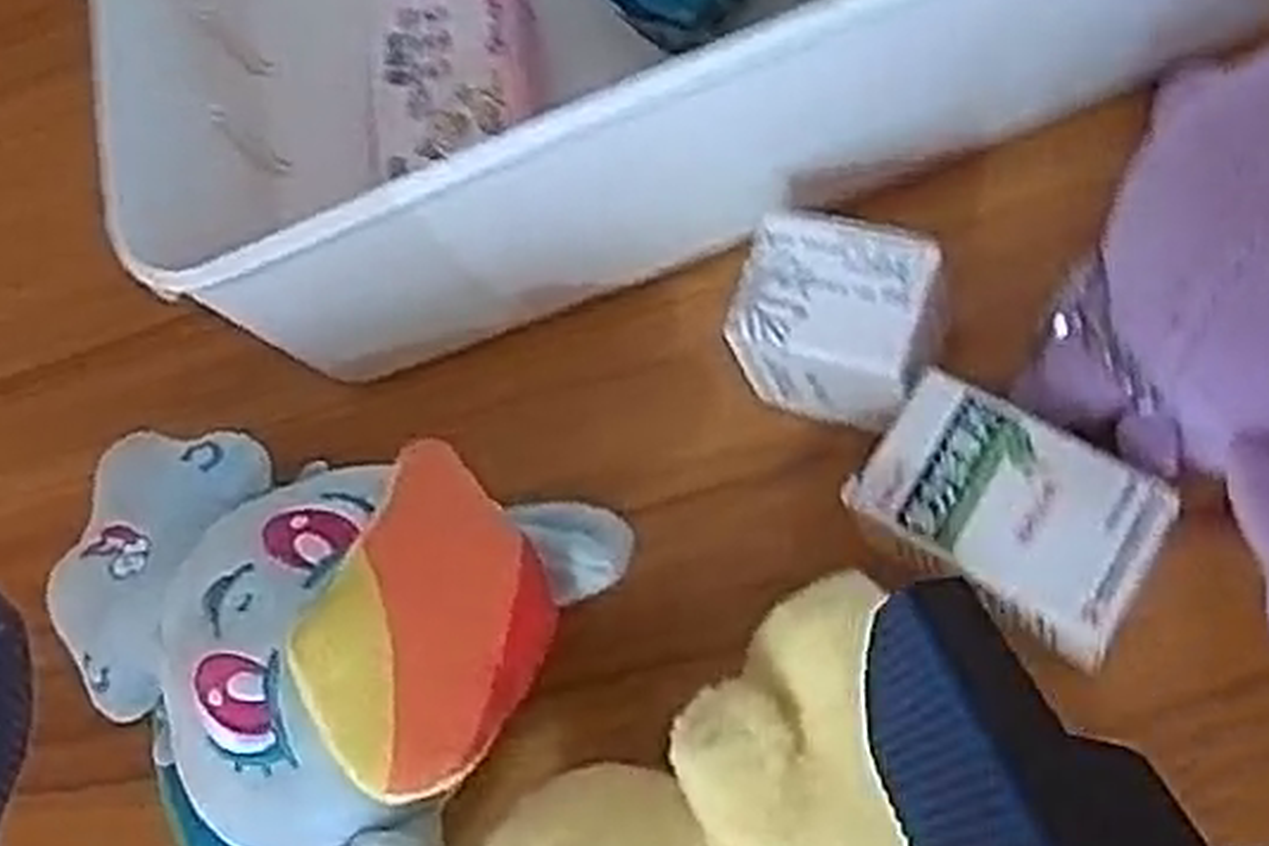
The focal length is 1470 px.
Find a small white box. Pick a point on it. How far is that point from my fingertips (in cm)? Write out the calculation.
Where the fingertips would meet: at (424, 597), depth ~ 13.1 cm
Small white box: at (832, 324), depth ~ 28.9 cm
Ahead = object depth - fingertip depth = 28.9 - 13.1 = 15.8 cm
Right of the fingertips ~ 8.2 cm
Down from the fingertips ~ -1.3 cm
Straight-line distance = sqrt(ahead**2 + right**2 + down**2) = sqrt(15.8**2 + 8.2**2 + (-1.3)**2) = 17.8 cm
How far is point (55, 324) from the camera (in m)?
0.418
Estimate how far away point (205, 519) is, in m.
0.306
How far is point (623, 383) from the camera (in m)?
0.339
